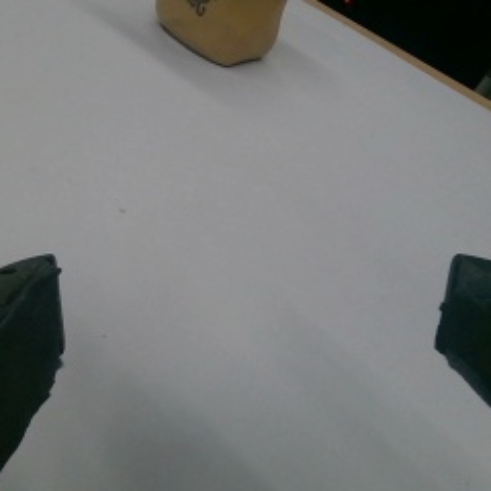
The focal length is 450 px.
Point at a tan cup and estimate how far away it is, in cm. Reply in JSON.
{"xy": [221, 25], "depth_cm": 27.3}
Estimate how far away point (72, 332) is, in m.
0.14
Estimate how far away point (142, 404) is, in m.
0.13
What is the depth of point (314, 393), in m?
0.15
